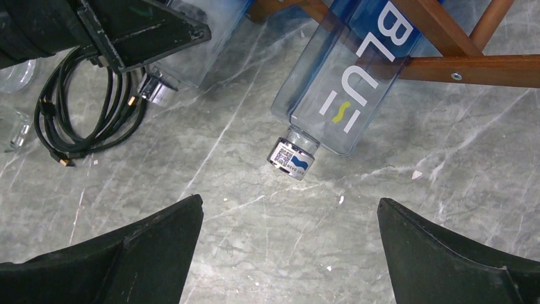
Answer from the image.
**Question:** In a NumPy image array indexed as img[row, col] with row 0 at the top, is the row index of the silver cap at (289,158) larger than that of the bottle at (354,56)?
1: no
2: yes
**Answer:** 2

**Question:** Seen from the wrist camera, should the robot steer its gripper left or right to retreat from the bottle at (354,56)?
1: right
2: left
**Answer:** 2

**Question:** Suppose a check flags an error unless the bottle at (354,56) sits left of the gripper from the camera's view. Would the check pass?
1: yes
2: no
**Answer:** 2

